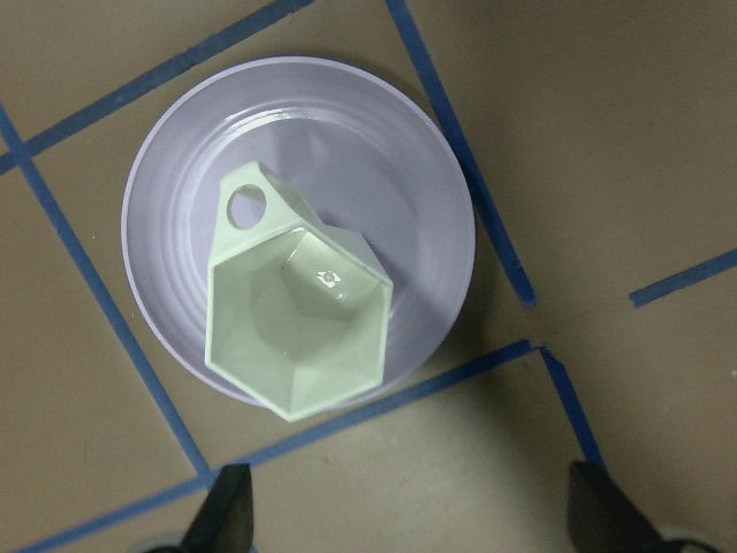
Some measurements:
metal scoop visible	false
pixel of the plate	(392,150)
